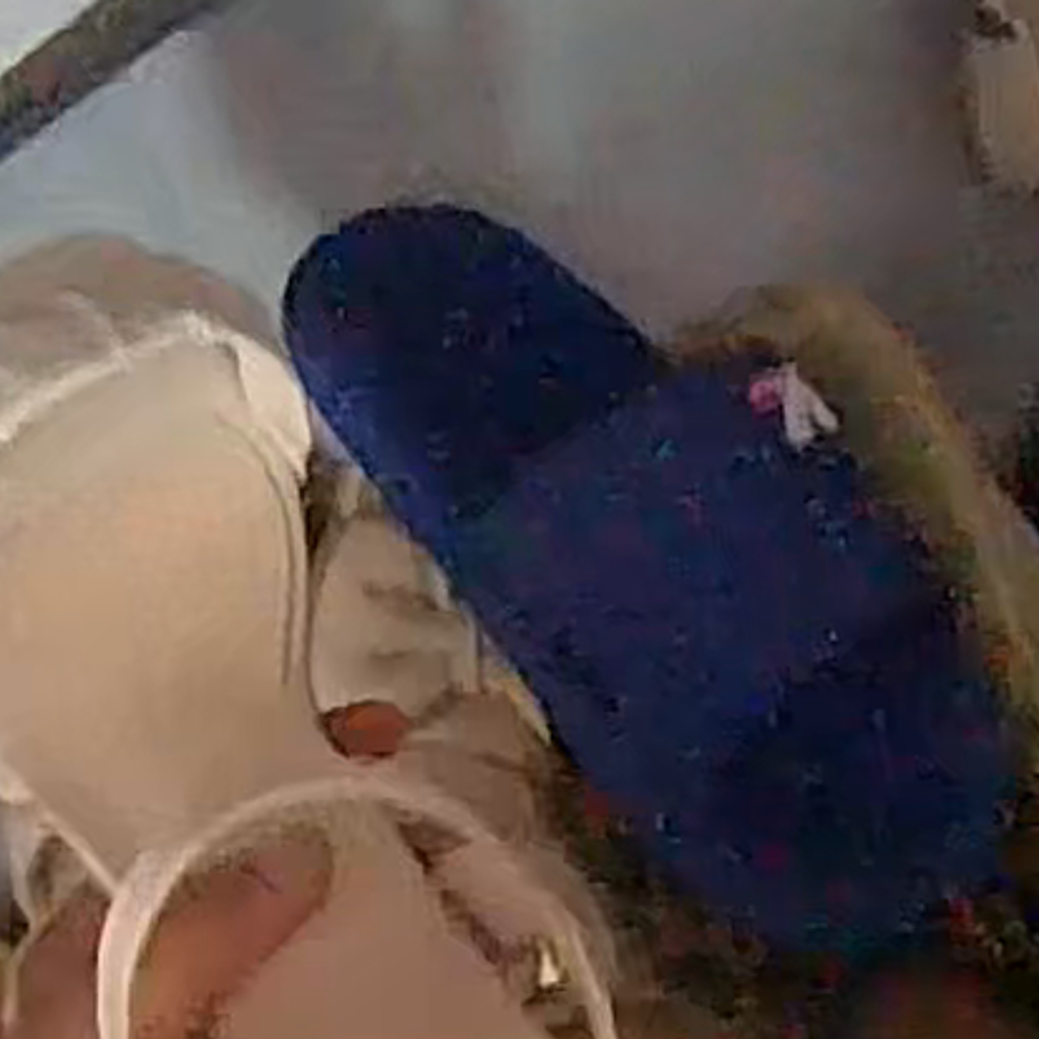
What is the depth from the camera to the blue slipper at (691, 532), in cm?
55.4
